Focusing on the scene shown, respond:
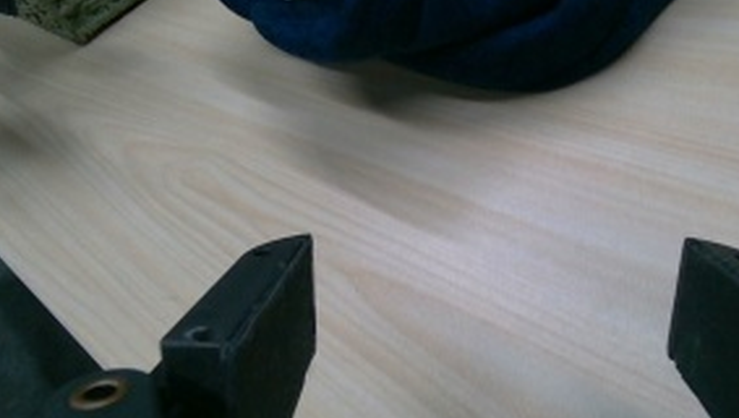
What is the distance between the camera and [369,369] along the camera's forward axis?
152 millimetres

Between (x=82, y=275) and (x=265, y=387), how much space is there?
0.598 ft

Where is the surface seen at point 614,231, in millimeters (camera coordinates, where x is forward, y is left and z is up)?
(148, -67, -6)

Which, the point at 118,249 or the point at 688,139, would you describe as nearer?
the point at 688,139

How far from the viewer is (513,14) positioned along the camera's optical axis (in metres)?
0.174

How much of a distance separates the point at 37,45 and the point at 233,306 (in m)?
0.418

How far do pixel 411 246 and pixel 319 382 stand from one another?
4.8 cm

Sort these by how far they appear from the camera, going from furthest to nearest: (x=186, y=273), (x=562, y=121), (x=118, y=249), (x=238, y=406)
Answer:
(x=118, y=249) > (x=186, y=273) > (x=562, y=121) > (x=238, y=406)

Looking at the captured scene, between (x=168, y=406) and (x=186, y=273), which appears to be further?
(x=186, y=273)

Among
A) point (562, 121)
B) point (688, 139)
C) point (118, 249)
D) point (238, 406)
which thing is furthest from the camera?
point (118, 249)

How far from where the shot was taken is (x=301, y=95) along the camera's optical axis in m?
0.251

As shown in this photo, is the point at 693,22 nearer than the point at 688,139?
No

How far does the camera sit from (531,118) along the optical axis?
0.615 feet

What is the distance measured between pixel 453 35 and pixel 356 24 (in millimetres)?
32

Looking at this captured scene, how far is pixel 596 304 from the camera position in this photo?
13.7cm

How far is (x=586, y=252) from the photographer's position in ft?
0.483

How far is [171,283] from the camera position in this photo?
20.7cm

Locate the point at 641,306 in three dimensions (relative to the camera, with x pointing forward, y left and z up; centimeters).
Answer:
(13.2, -6.7, -2.4)

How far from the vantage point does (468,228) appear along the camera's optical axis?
0.553 ft

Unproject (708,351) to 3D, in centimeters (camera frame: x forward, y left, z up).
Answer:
(8.1, -5.2, -2.2)

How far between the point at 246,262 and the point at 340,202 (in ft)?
0.363

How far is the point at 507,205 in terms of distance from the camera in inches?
6.63

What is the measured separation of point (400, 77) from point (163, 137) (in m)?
0.117
